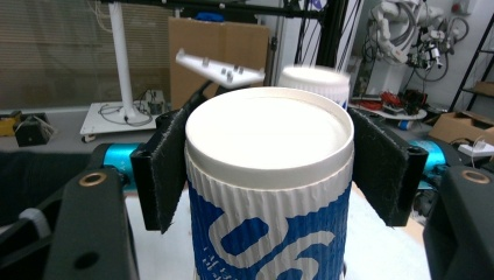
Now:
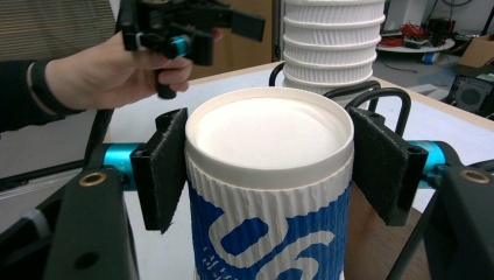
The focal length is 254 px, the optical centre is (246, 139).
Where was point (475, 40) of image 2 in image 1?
[443, 116]
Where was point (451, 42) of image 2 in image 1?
[423, 113]
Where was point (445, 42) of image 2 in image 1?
[418, 112]
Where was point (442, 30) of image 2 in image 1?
[416, 102]
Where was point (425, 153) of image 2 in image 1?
on the gripper
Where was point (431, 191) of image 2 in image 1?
out of view
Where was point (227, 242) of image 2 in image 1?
on the gripper
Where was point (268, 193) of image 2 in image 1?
moved
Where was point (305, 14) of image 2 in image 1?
hidden
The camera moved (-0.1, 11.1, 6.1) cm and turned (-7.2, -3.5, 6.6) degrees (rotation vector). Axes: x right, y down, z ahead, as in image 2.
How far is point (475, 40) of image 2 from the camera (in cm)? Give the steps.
Same point in image 1: (443, 116)
Lens distortion: small
Without the rotation = (443, 116) rotated by (7.2, 3.5, -6.6) degrees = (469, 56)
Shift in y = 56 - 40 = 16 px
Pixels from centre = 56 - 139 = -83 px
Depth = (focal length * move down - pixels from centre * move ahead) / shift = (254 * 11.1 - (-83) * 6.1) / 16 = (2819.4 - (-506.3)) / 16 = 3325.7 / 16 = 207.9 cm
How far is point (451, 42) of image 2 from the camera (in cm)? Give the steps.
Same point in image 1: (423, 113)
Lens distortion: small
Without the rotation = (423, 113) rotated by (7.2, 3.5, -6.6) degrees = (446, 55)
Shift in y = 55 - 42 = 13 px
Pixels from centre = 55 - 139 = -84 px
Depth = (focal length * move down - pixels from centre * move ahead) / shift = (254 * 11.1 - (-84) * 6.1) / 13 = (2819.4 - (-512.4)) / 13 = 3331.8 / 13 = 256.3 cm
